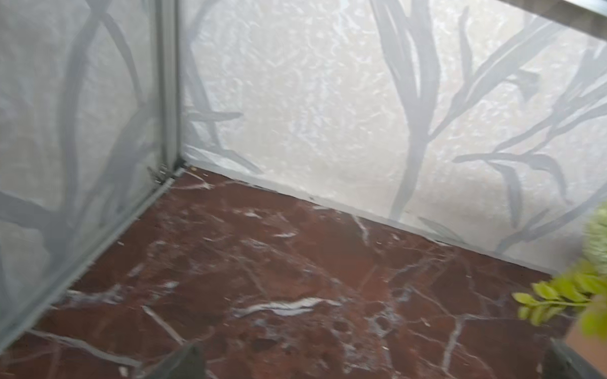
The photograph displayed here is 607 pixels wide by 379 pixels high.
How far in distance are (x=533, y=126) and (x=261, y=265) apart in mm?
429

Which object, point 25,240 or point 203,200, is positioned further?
point 203,200

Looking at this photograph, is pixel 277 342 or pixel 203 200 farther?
pixel 203 200

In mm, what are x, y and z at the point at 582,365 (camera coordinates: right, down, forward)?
(66, 39, 71)

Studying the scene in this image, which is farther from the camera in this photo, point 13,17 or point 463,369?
point 463,369

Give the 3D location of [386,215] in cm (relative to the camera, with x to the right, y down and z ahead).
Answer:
(15.1, 4.3, 59.1)

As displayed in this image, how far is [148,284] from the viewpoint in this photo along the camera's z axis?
1.371 ft

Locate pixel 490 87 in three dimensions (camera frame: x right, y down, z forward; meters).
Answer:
(0.267, -0.137, 0.435)

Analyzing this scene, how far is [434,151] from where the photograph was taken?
50.7cm

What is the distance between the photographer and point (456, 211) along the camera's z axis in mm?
550

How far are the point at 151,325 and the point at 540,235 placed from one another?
1.908 ft

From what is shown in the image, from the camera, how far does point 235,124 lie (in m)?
0.568

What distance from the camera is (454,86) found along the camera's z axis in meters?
0.448

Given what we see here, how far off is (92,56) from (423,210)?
49.3cm

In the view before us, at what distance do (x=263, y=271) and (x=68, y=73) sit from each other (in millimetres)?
288

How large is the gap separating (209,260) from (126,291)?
85mm

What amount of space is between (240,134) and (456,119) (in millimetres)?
343

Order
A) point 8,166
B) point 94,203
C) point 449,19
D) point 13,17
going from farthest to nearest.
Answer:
point 94,203 > point 449,19 > point 8,166 > point 13,17

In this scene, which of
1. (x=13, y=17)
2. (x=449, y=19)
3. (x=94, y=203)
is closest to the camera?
(x=13, y=17)

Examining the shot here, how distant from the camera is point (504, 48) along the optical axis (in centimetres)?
40.4

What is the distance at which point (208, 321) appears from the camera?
39.3 centimetres

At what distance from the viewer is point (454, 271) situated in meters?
0.498

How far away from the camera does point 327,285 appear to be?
0.447 meters
